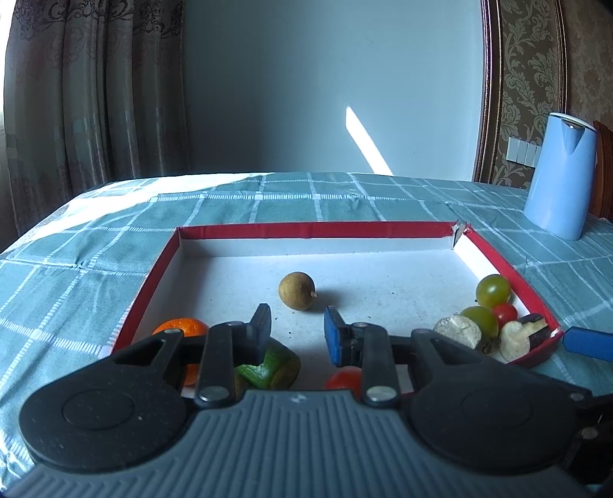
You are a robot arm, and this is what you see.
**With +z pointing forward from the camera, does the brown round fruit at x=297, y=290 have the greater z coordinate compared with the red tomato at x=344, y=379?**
yes

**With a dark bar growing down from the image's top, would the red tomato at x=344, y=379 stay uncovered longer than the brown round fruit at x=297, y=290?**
yes

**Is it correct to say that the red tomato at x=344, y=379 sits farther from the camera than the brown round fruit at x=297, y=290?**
no

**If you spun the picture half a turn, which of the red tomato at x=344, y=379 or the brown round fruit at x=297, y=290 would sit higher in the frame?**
the red tomato

